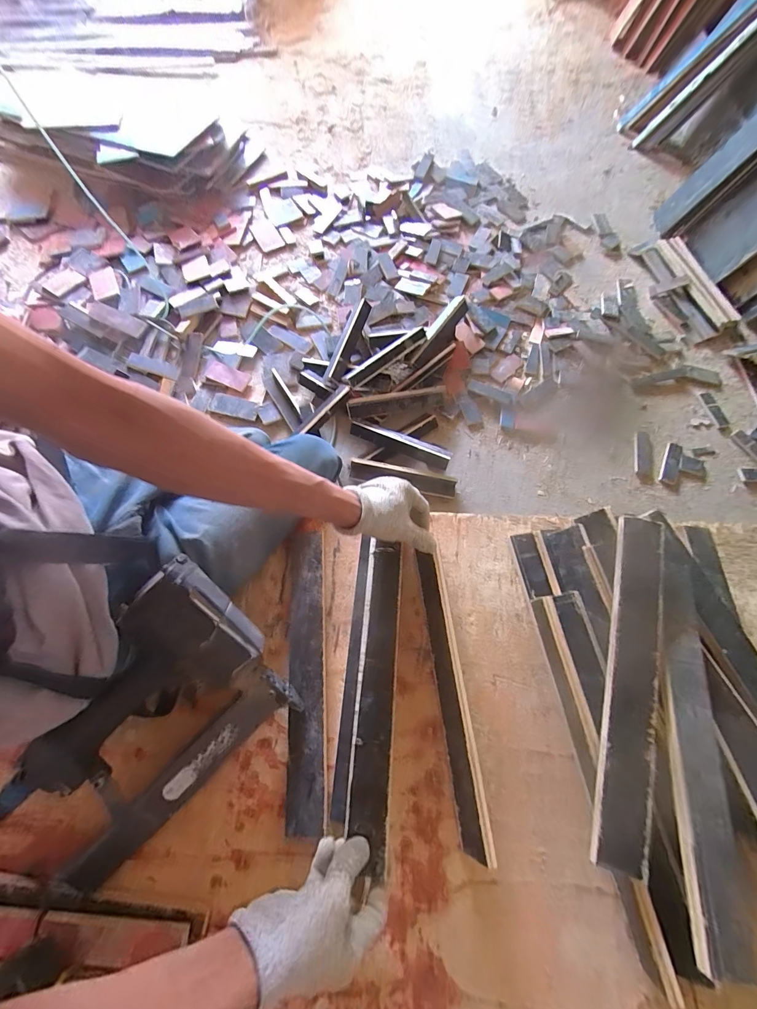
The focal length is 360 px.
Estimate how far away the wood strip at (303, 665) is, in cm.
49.6
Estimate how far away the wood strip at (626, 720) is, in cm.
40.5
